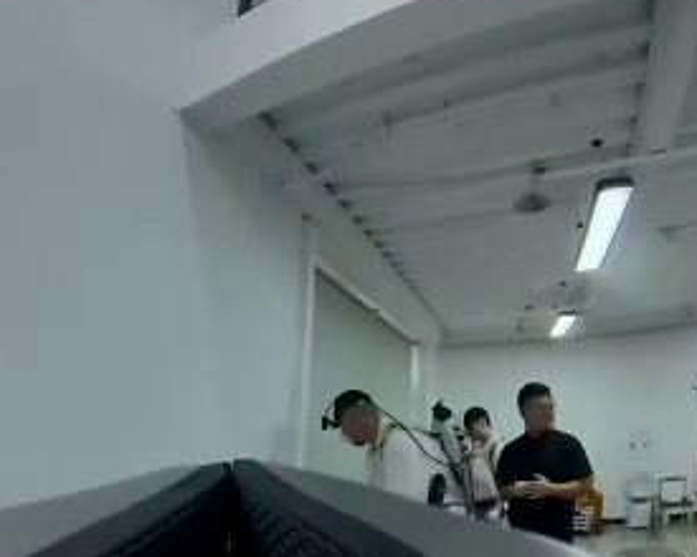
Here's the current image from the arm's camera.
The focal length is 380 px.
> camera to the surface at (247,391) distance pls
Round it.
163 centimeters.
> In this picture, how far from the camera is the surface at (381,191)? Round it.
249 centimeters.
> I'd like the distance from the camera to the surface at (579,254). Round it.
259 centimeters.
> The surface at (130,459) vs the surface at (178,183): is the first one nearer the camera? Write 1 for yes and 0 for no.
1
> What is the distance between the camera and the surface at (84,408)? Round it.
90 centimeters.
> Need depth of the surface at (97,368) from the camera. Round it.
96 centimeters.
